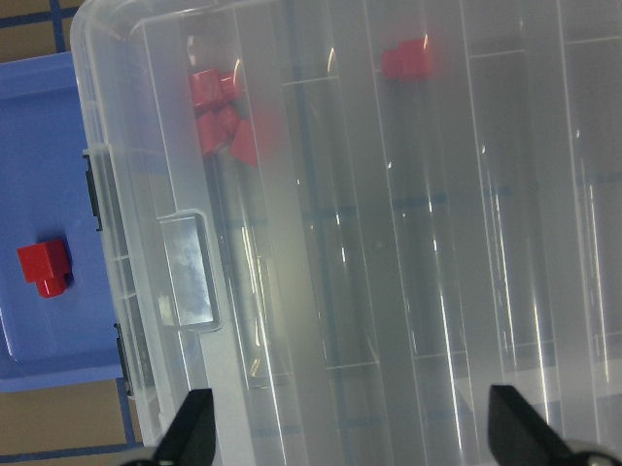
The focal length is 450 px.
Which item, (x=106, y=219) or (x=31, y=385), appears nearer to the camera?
(x=106, y=219)

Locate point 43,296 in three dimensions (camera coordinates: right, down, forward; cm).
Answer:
(-28.3, 6.5, 47.2)

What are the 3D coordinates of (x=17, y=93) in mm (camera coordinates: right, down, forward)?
(-309, -147, 467)

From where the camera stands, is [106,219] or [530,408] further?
[106,219]

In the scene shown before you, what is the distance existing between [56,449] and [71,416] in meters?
0.044

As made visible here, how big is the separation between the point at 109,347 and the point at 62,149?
8.59 inches

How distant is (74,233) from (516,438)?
482 mm

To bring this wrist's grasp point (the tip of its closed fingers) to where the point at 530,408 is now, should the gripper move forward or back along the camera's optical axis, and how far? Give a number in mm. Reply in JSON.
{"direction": "back", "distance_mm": 35}

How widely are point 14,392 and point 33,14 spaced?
1.352 ft

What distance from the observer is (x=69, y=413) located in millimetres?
508

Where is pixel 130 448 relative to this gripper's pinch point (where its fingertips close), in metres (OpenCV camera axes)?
(-0.220, 0.184, 0.349)

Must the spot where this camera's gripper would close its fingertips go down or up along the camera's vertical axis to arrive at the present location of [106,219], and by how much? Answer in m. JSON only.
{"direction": "up", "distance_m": 0.067}

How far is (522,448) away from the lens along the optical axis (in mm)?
121

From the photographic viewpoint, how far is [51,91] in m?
0.467

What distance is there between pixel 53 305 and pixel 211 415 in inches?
17.05

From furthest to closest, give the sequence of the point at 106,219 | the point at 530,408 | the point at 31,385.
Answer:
the point at 31,385 > the point at 106,219 > the point at 530,408

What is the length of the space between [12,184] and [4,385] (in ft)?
0.704

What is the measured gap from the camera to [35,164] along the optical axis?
47.8 cm

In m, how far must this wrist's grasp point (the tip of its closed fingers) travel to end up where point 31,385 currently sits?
0.459

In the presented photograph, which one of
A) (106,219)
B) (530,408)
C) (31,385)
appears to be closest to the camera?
(530,408)

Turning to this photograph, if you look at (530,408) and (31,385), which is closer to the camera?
(530,408)

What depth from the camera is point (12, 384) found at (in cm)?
47.8

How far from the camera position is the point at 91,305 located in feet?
1.615

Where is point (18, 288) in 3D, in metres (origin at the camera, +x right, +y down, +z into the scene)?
(-0.323, 0.059, 0.493)

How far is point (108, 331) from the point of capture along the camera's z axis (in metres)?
0.494

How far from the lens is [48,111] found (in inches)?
18.52

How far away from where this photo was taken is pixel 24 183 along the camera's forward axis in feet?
1.576
